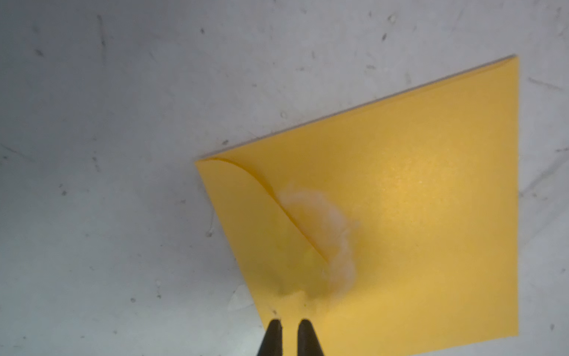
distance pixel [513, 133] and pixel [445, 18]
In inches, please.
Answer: Around 1.7 inches, point to point.
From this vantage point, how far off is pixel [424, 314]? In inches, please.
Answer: Roughly 4.2 inches from the viewpoint.
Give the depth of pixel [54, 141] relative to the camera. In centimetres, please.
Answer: I'd say 9.6 centimetres.
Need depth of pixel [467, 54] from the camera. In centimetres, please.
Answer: 7.8 centimetres, roughly.
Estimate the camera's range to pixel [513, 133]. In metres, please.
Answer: Maybe 0.083 metres.
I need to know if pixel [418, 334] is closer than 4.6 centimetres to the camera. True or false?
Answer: false
